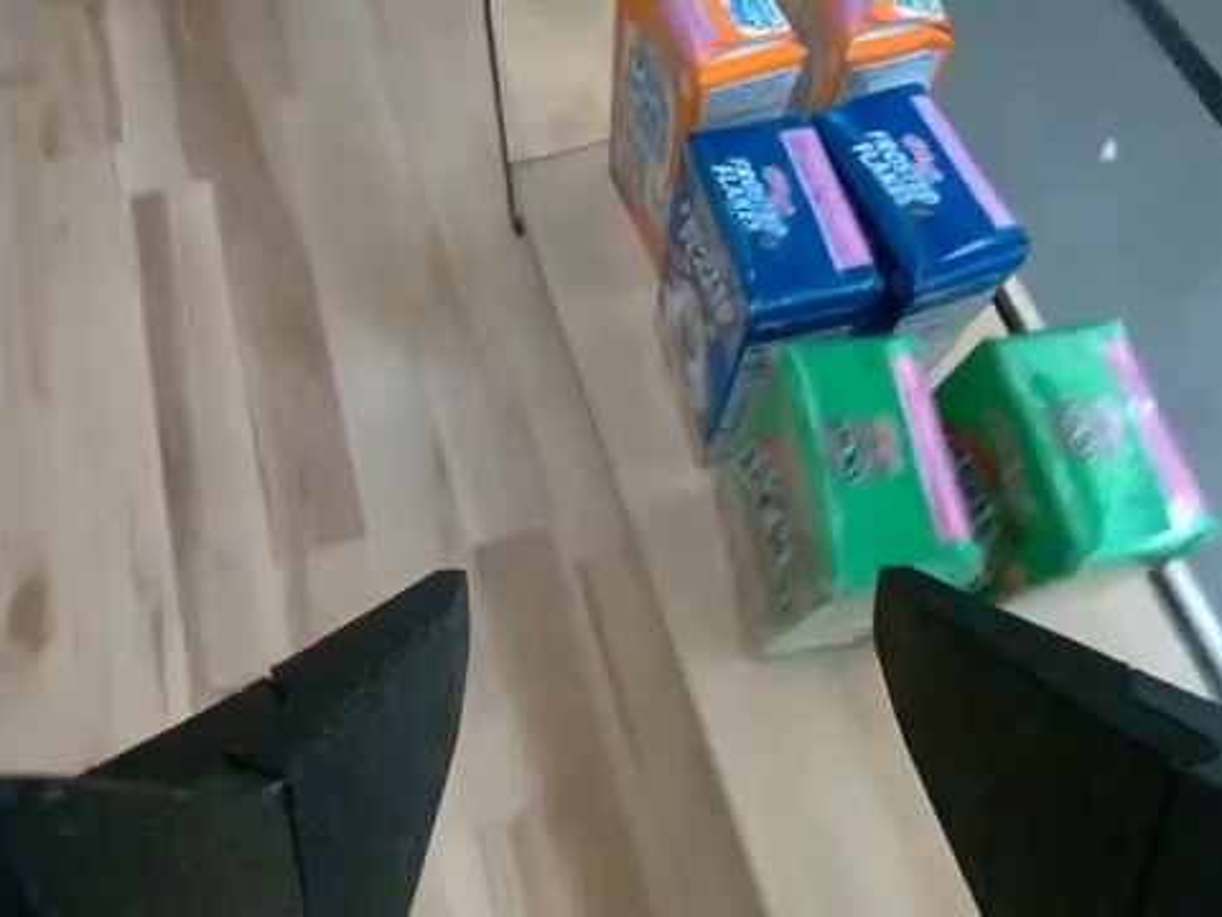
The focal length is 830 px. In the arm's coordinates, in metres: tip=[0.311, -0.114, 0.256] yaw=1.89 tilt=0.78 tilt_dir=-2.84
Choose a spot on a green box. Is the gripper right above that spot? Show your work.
Green box: at (1073, 469)
Spot straight below the gripper: (618, 765)
Error right in the picture ≈ 0.118 m
Error up in the picture ≈ 0.063 m
Picture right, in the arm's axes = (cos(yaw), sin(yaw)) = (cos(1.89), sin(1.89)) = (-0.314, 0.949)
Picture up, in the arm's axes = (-sin(yaw), cos(yaw)) = (-0.949, -0.314)
Move = error right × picture right + error up × picture up = 0.118 × (-0.314, 0.949) + 0.063 × (-0.949, -0.314) = (-0.097, 0.092) m
Goal = tip + move = (0.311, -0.114) + (-0.097, 0.092) = (0.214, -0.022) m
Length of the move = √((-0.097)² + 0.092²) = 0.134 m
Lined up (within 0.02 m)? 0.134 ≥ 0.02, so no
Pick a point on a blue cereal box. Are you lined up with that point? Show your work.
Blue cereal box: at (953, 243)
Spot straight below the gripper: (618, 765)
Error right in the picture ≈ 0.095 m
Error up in the picture ≈ 0.135 m
Picture right, in the arm's axes = (cos(yaw), sin(yaw)) = (cos(1.89), sin(1.89)) = (-0.314, 0.949)
Picture up, in the arm's axes = (-sin(yaw), cos(yaw)) = (-0.949, -0.314)
Move = error right × picture right + error up × picture up = 0.095 × (-0.314, 0.949) + 0.135 × (-0.949, -0.314) = (-0.158, 0.048) m
Goal = tip + move = (0.311, -0.114) + (-0.158, 0.048) = (0.153, -0.066) m
Length of the move = √((-0.158)² + 0.048²) = 0.165 m
Lined up (within 0.02 m)? 0.165 ≥ 0.02, so no
